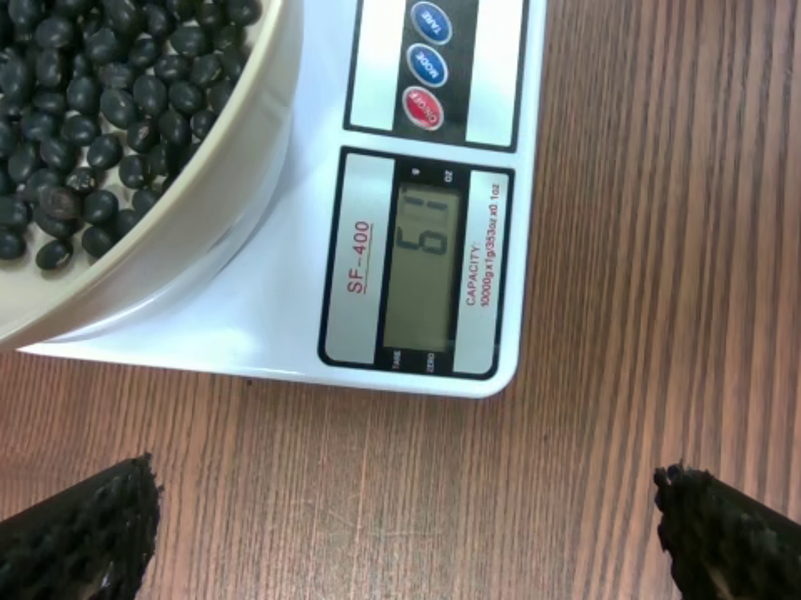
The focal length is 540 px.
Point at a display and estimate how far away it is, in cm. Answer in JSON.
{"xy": [429, 205], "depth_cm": 16.8}
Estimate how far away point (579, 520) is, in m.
0.180
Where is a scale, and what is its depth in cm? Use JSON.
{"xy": [366, 294], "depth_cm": 16.5}
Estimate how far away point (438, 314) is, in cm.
16.7
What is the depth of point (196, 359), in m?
0.161
